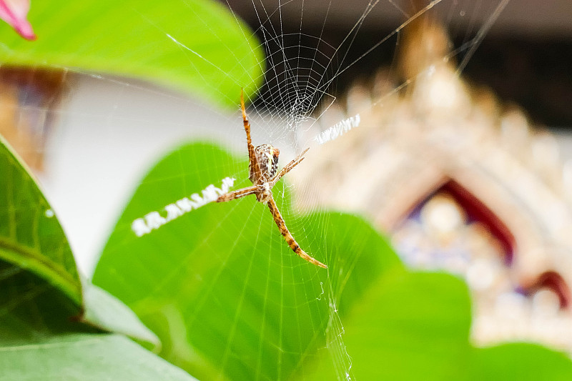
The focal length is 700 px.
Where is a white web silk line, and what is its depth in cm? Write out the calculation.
Position in the image: (179, 208)
Edge pixels: (133, 231), (235, 179)
Size in the image = √((235 − 133)² + (231 − 179)²) = 114 px
True size ≈ 2.6 cm
Depth = focal length × true size / size in the image = 700 × 2.6 / 114 = 16.0 cm
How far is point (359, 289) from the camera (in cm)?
15.8
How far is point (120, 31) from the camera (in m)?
0.130
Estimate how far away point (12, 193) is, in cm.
10.4
